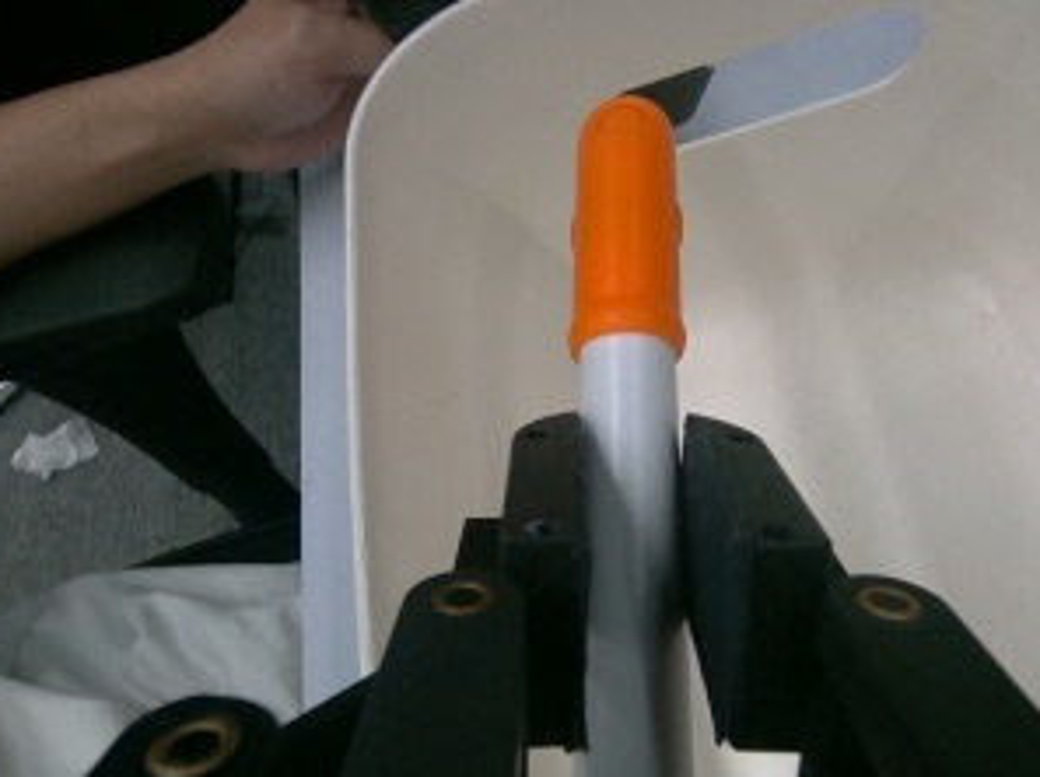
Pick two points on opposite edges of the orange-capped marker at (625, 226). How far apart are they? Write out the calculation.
Physical size ≈ 1.8 cm
Endpoints: (575, 228), (680, 224)
Size in the image = √((680 − 575)² + (228 − 224)²) = 105 px
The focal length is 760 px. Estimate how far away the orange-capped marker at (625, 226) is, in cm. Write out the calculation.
Distance from the camera = focal length × physical size ÷ size in the image = 760 × 1.8 ÷ 105 = 13.0 cm
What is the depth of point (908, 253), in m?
0.249
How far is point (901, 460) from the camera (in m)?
0.232
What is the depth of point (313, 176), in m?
0.367
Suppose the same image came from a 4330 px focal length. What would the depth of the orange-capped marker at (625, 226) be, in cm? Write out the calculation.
Distance from the camera = focal length × physical size ÷ size in the image = 4330 × 1.8 ÷ 105 = 74.2 cm
